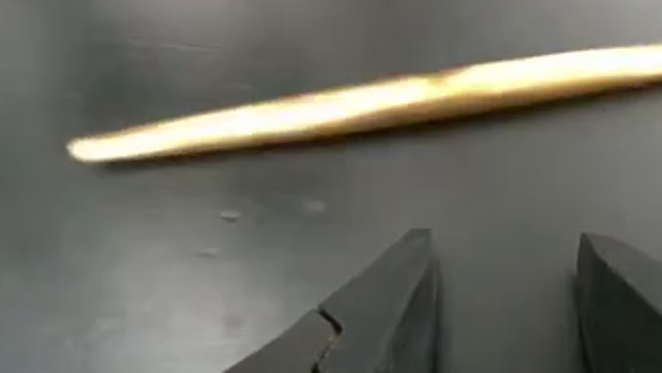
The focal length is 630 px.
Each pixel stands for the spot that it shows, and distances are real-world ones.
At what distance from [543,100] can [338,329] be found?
67mm

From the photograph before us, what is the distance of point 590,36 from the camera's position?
0.393 ft

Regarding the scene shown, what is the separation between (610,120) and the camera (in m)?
0.112

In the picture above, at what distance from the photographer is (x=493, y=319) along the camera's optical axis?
101 mm

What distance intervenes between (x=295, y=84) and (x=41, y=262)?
0.182ft

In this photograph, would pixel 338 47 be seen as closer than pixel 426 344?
No

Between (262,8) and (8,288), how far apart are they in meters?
0.072

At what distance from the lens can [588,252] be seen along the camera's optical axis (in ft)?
0.304

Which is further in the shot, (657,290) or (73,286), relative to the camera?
(73,286)

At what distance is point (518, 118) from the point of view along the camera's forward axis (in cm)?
11.6

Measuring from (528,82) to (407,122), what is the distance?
0.024m

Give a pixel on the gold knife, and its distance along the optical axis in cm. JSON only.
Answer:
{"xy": [479, 82], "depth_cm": 11.5}

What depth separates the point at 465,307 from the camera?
0.340 ft

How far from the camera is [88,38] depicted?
14.7cm

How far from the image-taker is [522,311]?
0.330ft

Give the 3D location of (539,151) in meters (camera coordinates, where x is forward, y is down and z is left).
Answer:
(0.112, -0.006, -0.038)

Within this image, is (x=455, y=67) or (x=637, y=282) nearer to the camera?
(x=637, y=282)

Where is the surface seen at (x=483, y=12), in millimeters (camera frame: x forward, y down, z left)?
(129, -37, -32)
